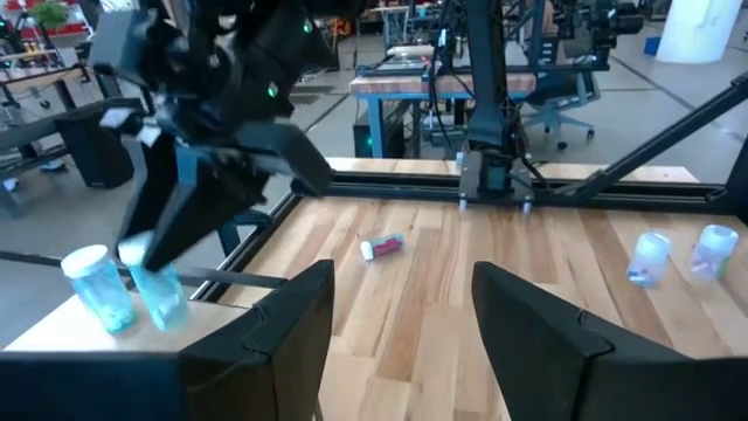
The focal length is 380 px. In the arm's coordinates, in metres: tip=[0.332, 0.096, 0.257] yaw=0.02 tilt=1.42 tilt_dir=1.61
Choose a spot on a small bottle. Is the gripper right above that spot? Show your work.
Small bottle: at (87, 264)
Going straight down, the gripper lands: below the image
Error right in the image ≈ -0.209 m
Error up in the image ≈ 0.113 m
Image right, in the arm's axes = (cos(yaw), sin(yaw)) = (cos(0.02), sin(0.02)) = (1.000, 0.020)
Image up, in the arm's axes = (-sin(yaw), cos(yaw)) = (-0.020, 1.000)
Move = error right × image right + error up × image up = -0.209 × (1.000, 0.020) + 0.113 × (-0.020, 1.000) = (-0.211, 0.109) m
Target = tip + move = (0.332, 0.096) + (-0.211, 0.109) = (0.121, 0.205) m
Distance to move = √((-0.211)² + 0.109²) = 0.237 m
Lined up (within 0.02 m)? 0.237 ≥ 0.02, so no
